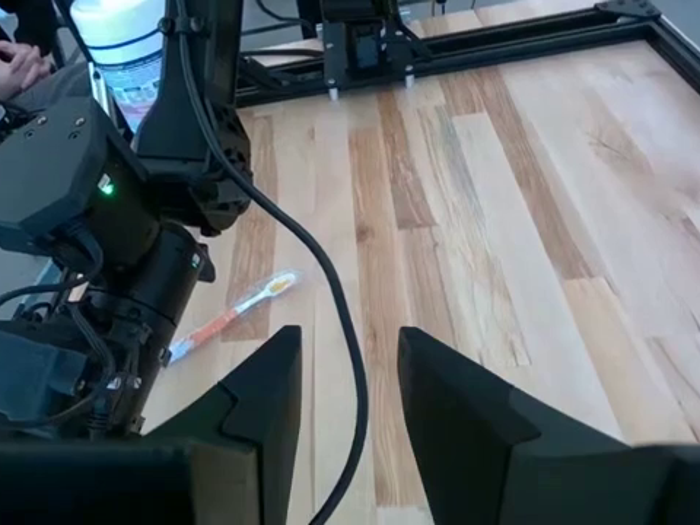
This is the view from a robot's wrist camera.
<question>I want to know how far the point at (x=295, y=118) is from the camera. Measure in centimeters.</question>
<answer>65.8 cm</answer>
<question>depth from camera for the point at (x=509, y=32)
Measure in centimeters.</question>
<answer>69.9 cm</answer>
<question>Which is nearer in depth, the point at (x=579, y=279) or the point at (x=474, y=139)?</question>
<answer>the point at (x=579, y=279)</answer>
